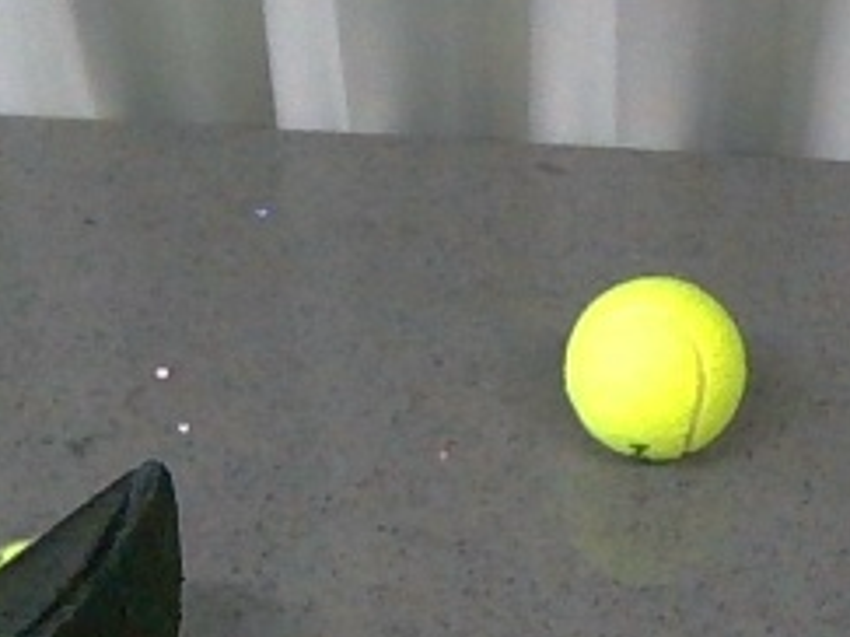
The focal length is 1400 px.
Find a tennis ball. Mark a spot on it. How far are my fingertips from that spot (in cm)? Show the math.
Where the fingertips would meet: at (732, 529), depth ≈ 10.2 cm
Tennis ball: at (655, 351), depth ≈ 49.7 cm
Ahead = object depth - fingertip depth = 49.7 - 10.2 = 39.5 cm
Right of the fingertips ≈ 0.7 cm
Down from the fingertips ≈ 2.0 cm
Straight-line distance = sqrt(ahead^2 + right^2 + down^2) = sqrt(39.5^2 + 0.7^2 + 2.0^2) = 39.6 cm
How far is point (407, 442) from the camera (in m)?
0.532
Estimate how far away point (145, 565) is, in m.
0.094
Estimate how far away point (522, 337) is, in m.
0.594
